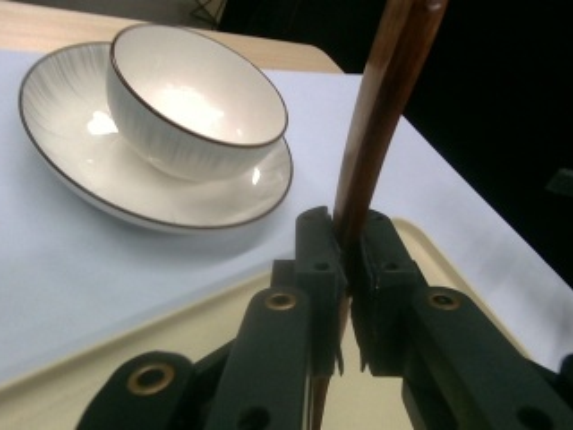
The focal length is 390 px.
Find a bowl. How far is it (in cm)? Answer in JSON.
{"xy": [197, 110], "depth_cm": 29.0}
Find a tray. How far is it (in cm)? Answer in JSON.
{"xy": [40, 402], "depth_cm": 16.0}
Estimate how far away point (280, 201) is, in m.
0.275
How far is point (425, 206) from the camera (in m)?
0.442
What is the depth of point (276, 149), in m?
0.318
